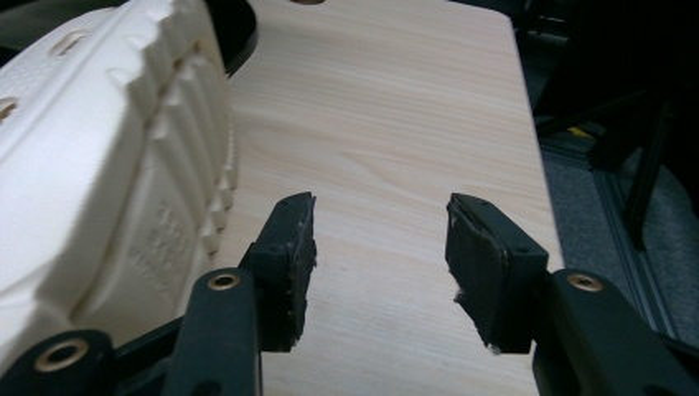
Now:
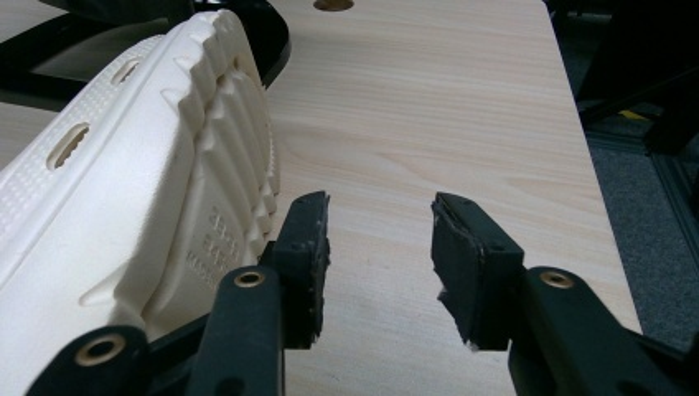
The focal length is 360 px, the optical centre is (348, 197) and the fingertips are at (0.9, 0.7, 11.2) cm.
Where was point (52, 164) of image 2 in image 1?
out of view
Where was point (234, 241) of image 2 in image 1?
[185, 237]
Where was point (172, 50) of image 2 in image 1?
[123, 26]
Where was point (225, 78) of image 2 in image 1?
[183, 62]
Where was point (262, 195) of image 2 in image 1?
[219, 189]
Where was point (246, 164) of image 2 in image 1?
[202, 155]
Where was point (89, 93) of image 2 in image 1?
[21, 64]
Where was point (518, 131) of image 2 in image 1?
[478, 140]
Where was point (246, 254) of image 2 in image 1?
[197, 251]
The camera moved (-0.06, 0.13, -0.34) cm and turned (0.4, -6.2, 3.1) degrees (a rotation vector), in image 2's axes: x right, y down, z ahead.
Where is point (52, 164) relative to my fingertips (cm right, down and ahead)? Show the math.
Same point in image 1: out of view, so can't triangulate
Estimated depth ≈ 10.6 cm
Right of the camera = (x − centre x) × depth ÷ focal length = (52 − 348) × 10.6 ÷ 360 = -8.7 cm
Down from the camera = (y − centre y) × depth ÷ focal length = (164 − 197) × 10.6 ÷ 360 = -1.0 cm
From the fingertips = (right, down, depth) − fingertips = (-8.7, -1.0, 10.6) − (0.9, 0.7, 11.2) = (-9.6, -1.7, -0.6) cm
Would the fingertips close on that exact spot? no
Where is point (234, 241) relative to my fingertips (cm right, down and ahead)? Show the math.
Same point in image 1: (185, 237)
Lens distortion: small
With the camera's turn undone = (185, 237) rotated by (-0.4, 6.2, -3.1) degrees = (232, 245)
Disparity in y = 245 − 241 = 4 px, too small to triangulate
Estimated depth ≈ 15.1 cm
Right of the camera = (x − centre x) × depth ÷ focal length = (234 − 348) × 15.1 ÷ 360 = -4.8 cm
Down from the camera = (y − centre y) × depth ÷ focal length = (241 − 197) × 15.1 ÷ 360 = 1.8 cm
From the fingertips = (right, down, depth) − fingertips = (-4.8, 1.8, 15.1) − (0.9, 0.7, 11.2) = (-5.7, 1.1, 3.9) cm
Would the fingertips close on that exact spot? no
